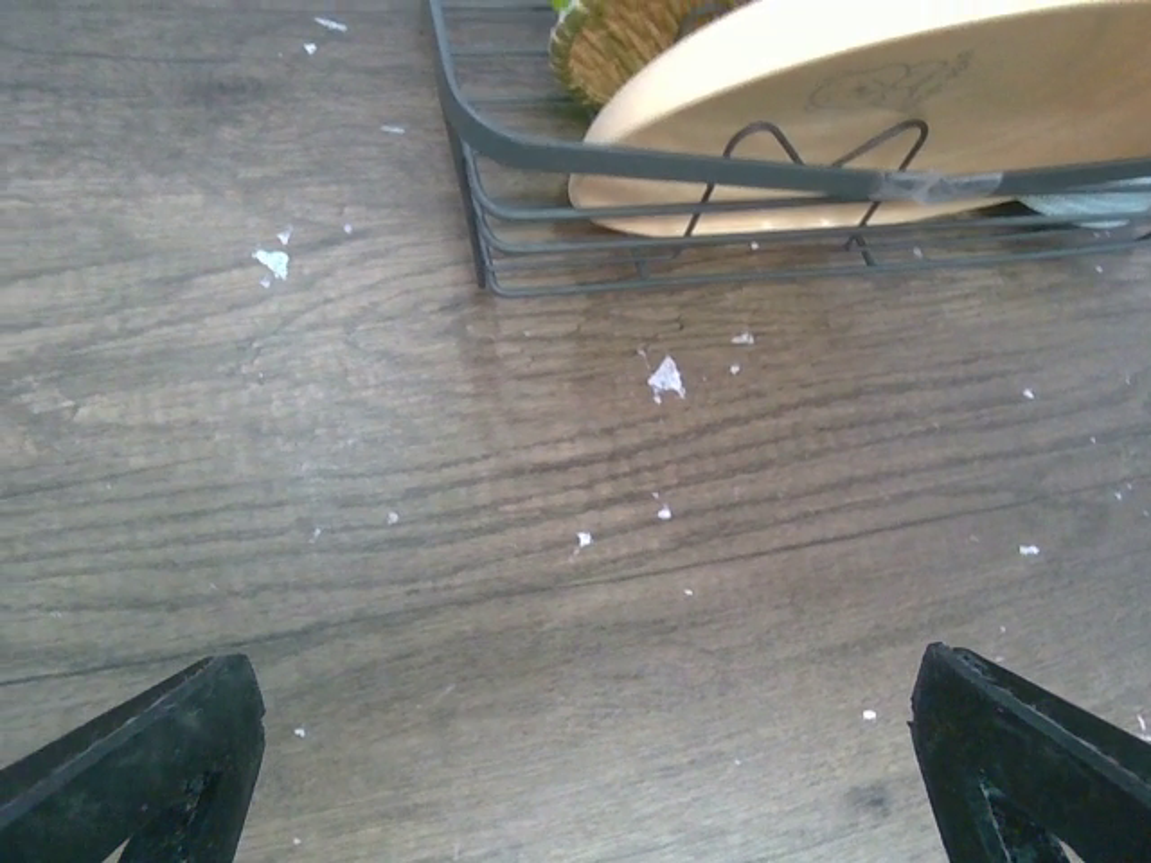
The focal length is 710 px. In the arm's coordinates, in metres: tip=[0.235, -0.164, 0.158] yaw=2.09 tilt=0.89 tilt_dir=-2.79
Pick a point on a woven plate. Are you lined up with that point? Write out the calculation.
Woven plate: pixel (623, 47)
Spot straight below the gripper: (497, 738)
Error right in the picture ≈ 0.031 m
Error up in the picture ≈ 0.242 m
Picture right, in the arm's axes = (cos(yaw), sin(yaw)) = (cos(2.09), sin(2.09)) = (-0.496, 0.868)
Picture up, in the arm's axes = (-sin(yaw), cos(yaw)) = (-0.868, -0.496)
Move = error right × picture right + error up × picture up = 0.031 × (-0.496, 0.868) + 0.242 × (-0.868, -0.496) = (-0.225, -0.093) m
Target = tip + move = (0.235, -0.164) + (-0.225, -0.093) = (0.010, -0.257) m
Length of the move = √((-0.225)² + (-0.093)²) = 0.243 m
Lined up (within 0.02 m)? 0.243 ≥ 0.02, so no
